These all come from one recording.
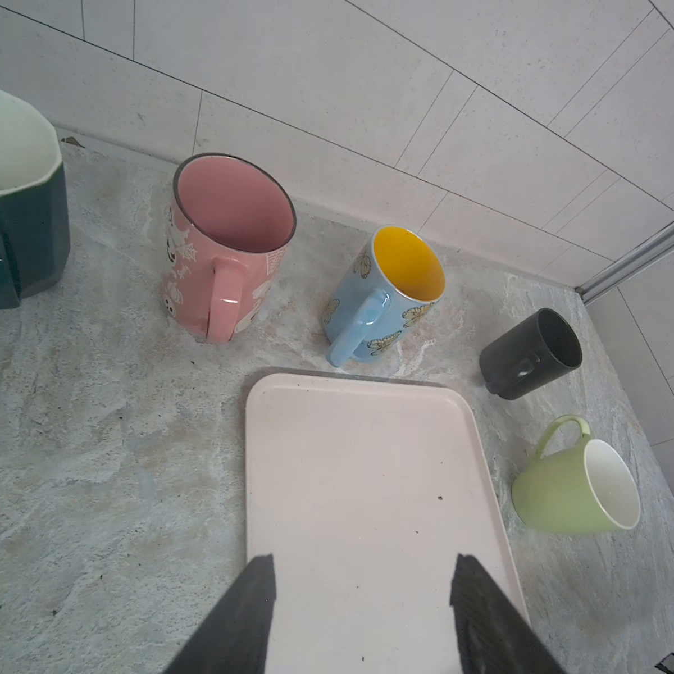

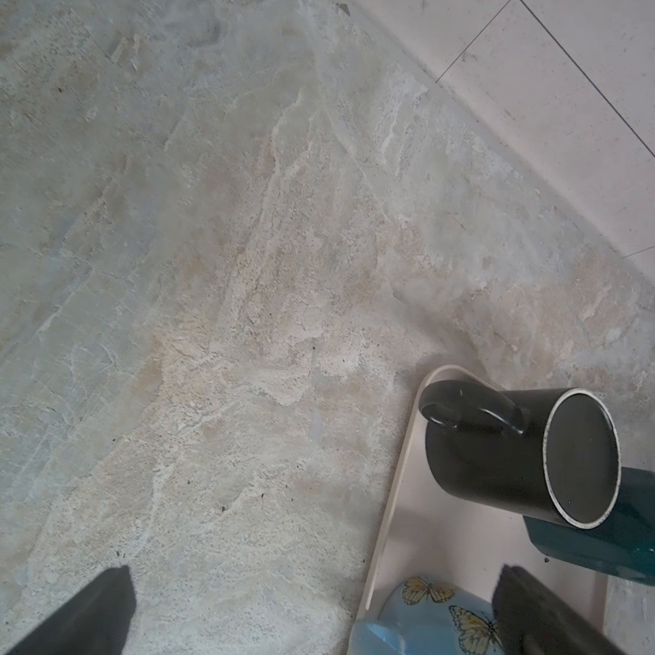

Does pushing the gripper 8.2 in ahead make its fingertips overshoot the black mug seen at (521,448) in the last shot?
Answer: yes
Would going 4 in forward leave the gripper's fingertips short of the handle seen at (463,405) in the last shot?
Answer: yes
